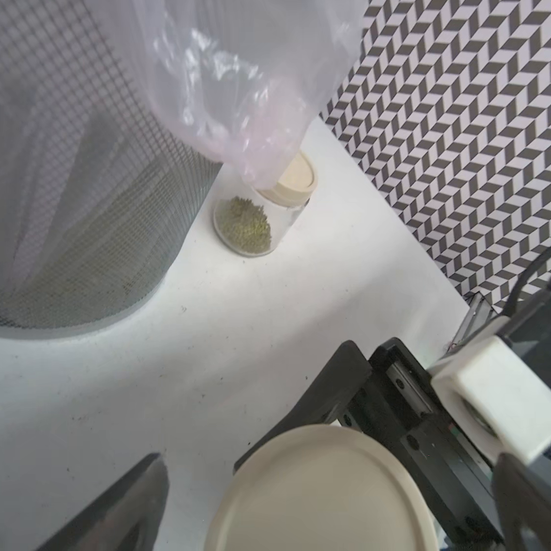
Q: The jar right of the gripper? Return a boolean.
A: false
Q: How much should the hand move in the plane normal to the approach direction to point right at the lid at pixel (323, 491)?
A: 6 millimeters right, then 39 millimeters down
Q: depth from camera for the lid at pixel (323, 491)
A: 126 millimeters
